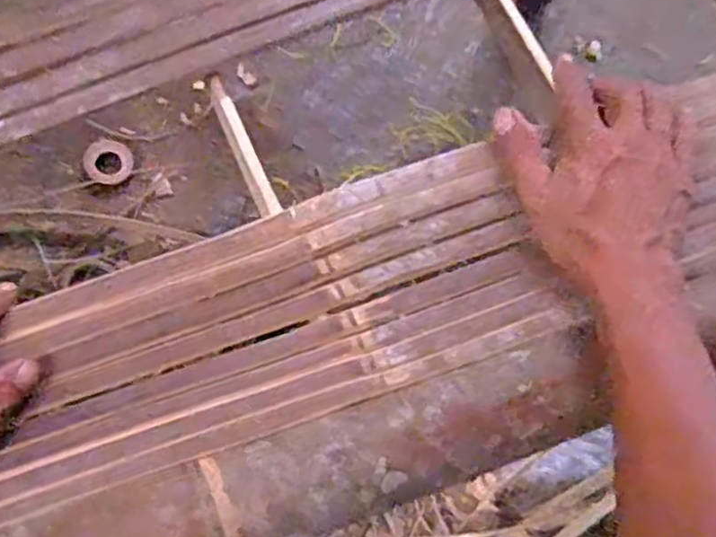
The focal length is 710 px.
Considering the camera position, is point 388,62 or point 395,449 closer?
point 395,449

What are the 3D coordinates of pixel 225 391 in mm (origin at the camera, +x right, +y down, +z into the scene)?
(-84, 78, 430)

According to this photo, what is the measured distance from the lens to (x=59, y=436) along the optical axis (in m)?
0.400

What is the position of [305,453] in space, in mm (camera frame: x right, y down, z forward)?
(-32, 111, 413)

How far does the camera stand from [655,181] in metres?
0.494

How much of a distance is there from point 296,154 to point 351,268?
24.02 inches

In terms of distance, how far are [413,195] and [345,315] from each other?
3.71 inches

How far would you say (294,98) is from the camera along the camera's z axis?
1.037 metres

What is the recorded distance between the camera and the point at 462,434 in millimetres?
427

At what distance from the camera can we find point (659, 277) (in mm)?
473

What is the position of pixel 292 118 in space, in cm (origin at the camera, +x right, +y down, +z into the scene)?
(-10.1, -20.7, 104.0)

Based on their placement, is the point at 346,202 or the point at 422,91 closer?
the point at 346,202

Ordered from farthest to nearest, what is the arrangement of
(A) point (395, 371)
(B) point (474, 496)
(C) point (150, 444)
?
(B) point (474, 496)
(A) point (395, 371)
(C) point (150, 444)

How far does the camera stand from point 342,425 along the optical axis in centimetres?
42.3

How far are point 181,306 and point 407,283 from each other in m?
0.149

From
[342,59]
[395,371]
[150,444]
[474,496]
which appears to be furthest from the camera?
[342,59]

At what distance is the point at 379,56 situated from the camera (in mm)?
1031

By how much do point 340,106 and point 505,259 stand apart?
1.984 feet

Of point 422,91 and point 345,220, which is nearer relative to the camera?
point 345,220

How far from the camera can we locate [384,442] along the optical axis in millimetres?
419

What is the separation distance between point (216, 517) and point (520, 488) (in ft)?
1.493

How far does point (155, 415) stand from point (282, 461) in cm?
8.4

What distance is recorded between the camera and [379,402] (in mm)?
433
